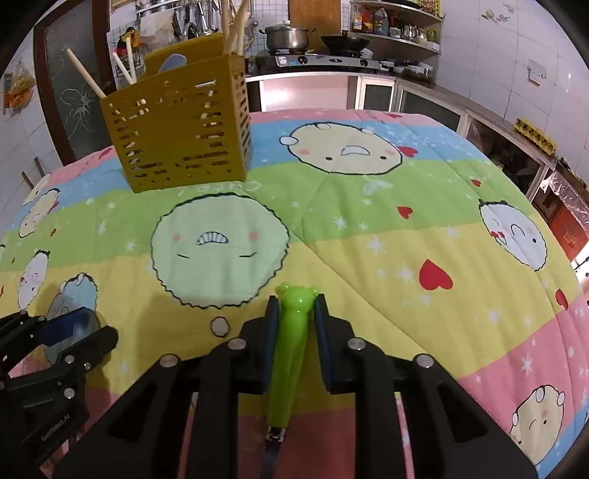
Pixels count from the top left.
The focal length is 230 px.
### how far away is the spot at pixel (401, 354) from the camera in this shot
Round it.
0.11 m

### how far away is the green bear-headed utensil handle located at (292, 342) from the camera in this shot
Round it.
0.10 m

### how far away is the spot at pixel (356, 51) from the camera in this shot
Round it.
1.01 m

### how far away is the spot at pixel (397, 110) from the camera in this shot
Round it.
1.21 m

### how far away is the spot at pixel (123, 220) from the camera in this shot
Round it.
0.19 m

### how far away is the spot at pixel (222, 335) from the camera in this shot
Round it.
0.12 m

